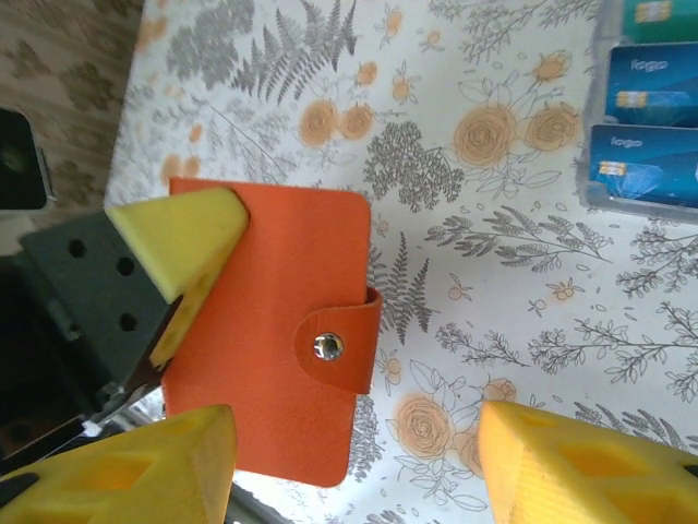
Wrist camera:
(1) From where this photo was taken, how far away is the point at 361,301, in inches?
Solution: Around 5.7in.
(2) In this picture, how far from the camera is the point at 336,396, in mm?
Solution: Estimated at 144mm.
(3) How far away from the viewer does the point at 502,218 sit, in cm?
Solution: The camera is 26.5cm from the point at 502,218.
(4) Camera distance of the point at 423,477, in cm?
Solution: Maybe 27.5cm.
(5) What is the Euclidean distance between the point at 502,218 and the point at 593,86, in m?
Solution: roughly 0.086m
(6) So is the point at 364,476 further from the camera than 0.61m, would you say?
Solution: no
